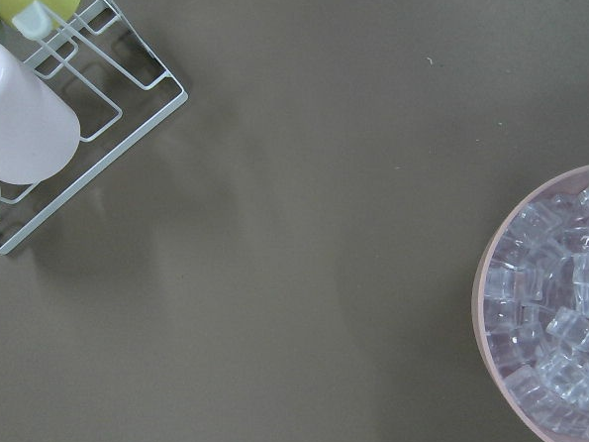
the ice near <563, 334> distance from viewpoint = 13 inches
range to the cup rack near <120, 113> = 17 inches
estimated depth of the spot at pixel <208, 252> = 16 inches
farther from camera (the spot at pixel <273, 431> vs the spot at pixel <143, 29>) = the spot at pixel <143, 29>
lens-to-spot at pixel <333, 293> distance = 16 inches
direct distance the spot at pixel <345, 295>–the cup rack near <120, 113> = 10 inches
distance from camera to the spot at pixel <345, 295> = 16 inches
the spot at pixel <316, 379> depth estimate = 15 inches
